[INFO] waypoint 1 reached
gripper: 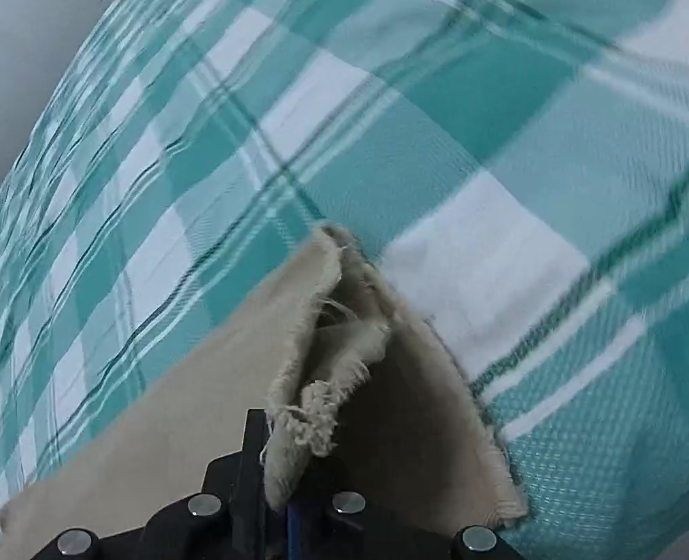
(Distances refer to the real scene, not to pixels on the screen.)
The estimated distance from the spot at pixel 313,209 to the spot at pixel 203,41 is 33.2 cm.
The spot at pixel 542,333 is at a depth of 12.7 cm.
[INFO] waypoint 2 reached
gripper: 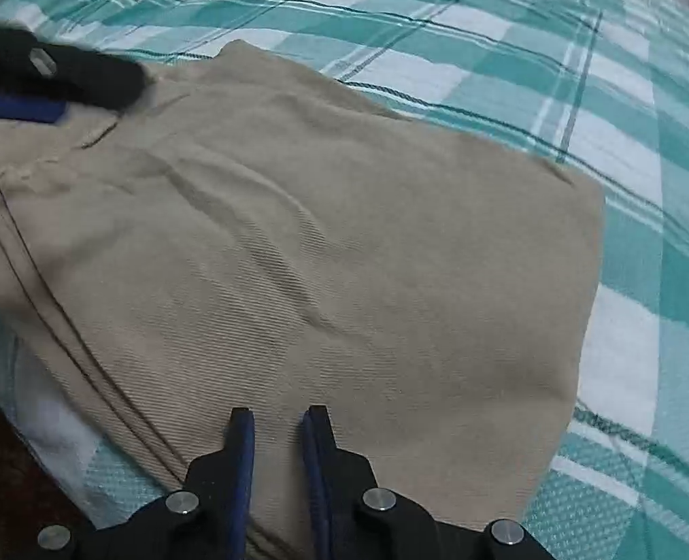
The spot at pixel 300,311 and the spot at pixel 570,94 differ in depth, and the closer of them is the spot at pixel 300,311.
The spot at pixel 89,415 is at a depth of 12.0 cm.
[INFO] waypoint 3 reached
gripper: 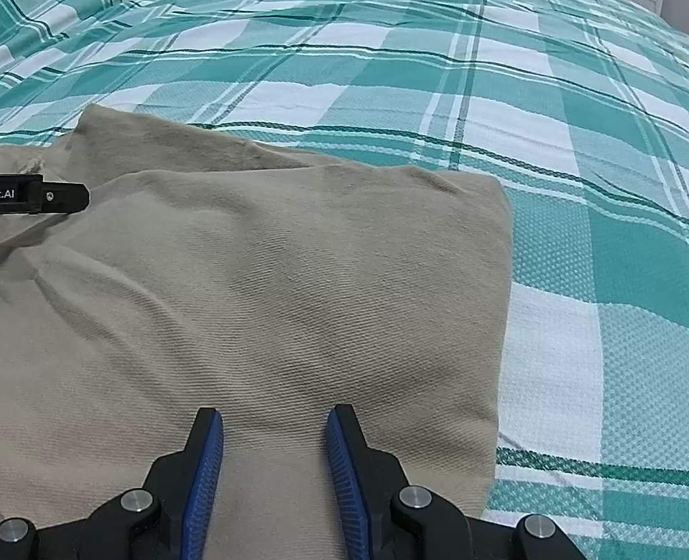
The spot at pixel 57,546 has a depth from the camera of 5.5 cm.
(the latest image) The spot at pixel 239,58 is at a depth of 37.7 cm.
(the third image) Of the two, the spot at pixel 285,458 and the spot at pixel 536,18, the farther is the spot at pixel 536,18.
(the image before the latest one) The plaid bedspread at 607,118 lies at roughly 26.3 cm from the camera.
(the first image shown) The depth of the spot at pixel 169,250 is 30.0 cm.
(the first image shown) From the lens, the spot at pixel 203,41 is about 40.7 cm away.
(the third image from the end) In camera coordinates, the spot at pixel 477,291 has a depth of 15.0 cm.
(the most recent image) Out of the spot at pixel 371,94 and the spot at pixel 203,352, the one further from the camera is the spot at pixel 371,94.
